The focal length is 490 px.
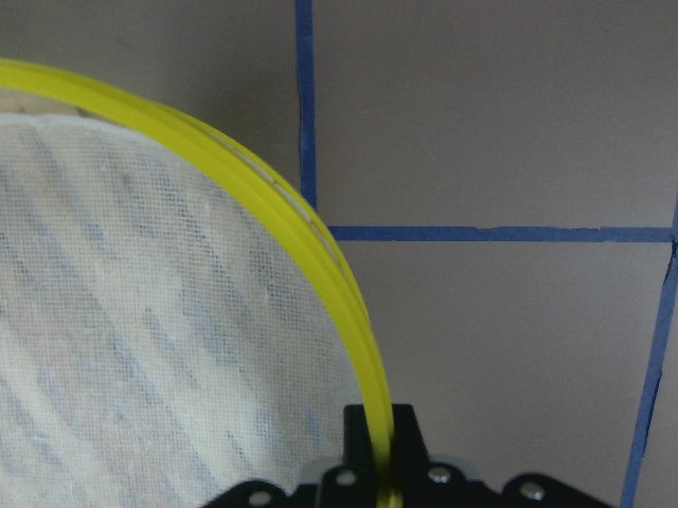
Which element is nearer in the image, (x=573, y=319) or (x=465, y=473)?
(x=465, y=473)

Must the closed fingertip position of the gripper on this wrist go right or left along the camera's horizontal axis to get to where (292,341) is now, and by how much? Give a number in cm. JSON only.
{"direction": "left", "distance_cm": 2.9}

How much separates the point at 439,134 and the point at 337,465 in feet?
0.738

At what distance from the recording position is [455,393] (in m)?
0.349

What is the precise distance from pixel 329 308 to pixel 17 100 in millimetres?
113

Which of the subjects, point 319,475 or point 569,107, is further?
point 569,107

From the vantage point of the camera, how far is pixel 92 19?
0.940 feet

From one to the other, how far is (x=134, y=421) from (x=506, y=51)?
0.886ft

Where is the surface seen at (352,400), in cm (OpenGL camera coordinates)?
(0.2, -5.0, -16.5)

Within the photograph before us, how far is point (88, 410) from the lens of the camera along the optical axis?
0.600ft

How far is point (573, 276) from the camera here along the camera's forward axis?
322 mm

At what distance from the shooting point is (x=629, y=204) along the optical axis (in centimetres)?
30.9

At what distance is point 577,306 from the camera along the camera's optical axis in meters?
0.328

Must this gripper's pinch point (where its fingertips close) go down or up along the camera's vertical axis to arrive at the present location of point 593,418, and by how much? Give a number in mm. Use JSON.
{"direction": "down", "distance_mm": 61}

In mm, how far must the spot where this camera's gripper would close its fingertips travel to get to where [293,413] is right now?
34

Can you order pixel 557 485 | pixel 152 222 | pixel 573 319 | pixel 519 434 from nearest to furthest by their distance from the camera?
1. pixel 557 485
2. pixel 152 222
3. pixel 573 319
4. pixel 519 434

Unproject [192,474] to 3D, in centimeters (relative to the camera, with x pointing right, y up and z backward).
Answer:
(-5.9, -8.6, -18.7)

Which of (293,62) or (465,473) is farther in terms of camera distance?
(293,62)

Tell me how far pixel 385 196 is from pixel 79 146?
0.626 feet

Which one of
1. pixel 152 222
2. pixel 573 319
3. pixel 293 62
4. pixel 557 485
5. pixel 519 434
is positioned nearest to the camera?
pixel 557 485

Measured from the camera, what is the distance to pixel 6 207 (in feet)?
0.535

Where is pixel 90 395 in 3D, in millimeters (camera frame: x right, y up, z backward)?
(-95, -54, -182)

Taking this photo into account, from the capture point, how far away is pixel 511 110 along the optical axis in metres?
0.294

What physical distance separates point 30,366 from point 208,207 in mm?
92

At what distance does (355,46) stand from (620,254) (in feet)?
0.702

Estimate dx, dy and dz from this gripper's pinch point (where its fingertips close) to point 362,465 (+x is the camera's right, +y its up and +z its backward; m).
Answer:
(-0.007, 0.007, 0.040)

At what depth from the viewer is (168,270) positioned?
6.73 inches
